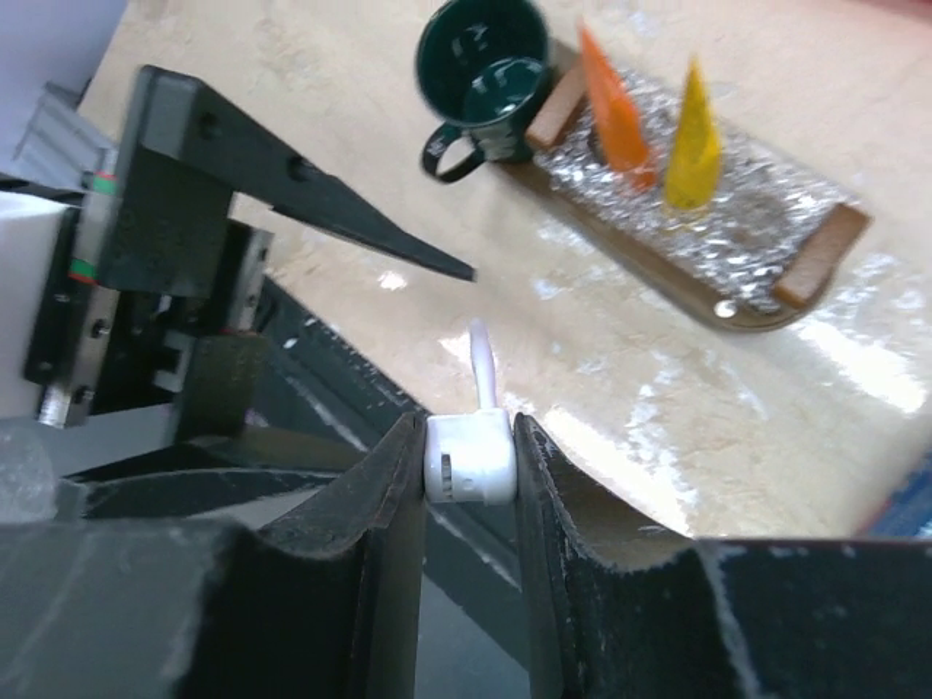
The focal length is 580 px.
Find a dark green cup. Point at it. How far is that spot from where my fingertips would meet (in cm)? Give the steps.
Where the fingertips would meet: at (472, 427), depth ≈ 14.9 cm
Dark green cup: at (484, 50), depth ≈ 40.5 cm
Ahead = object depth − fingertip depth = 40.5 − 14.9 = 25.6 cm
Right of the fingertips ≈ 0.6 cm
Down from the fingertips ≈ -23.7 cm
Straight-line distance = √(ahead² + right² + down²) = √(25.6² + 0.6² + (-23.7)²) = 34.9 cm
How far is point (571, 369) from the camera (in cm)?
45.1
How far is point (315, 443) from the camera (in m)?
0.241
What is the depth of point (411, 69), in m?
0.492
